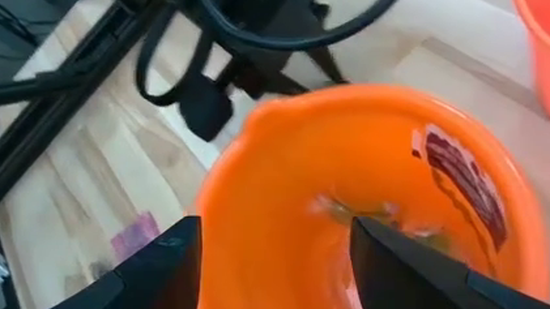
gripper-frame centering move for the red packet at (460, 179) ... Right by 9.4cm, then down by 2.2cm.
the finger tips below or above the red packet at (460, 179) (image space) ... Below.
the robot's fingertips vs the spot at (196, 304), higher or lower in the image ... Higher.
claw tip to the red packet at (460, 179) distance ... 13.8cm.
